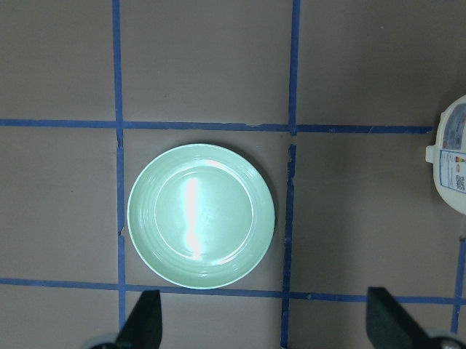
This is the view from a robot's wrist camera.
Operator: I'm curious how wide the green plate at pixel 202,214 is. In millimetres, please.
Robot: About 206 mm.
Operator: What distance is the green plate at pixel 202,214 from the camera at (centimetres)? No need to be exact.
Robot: About 48 cm.
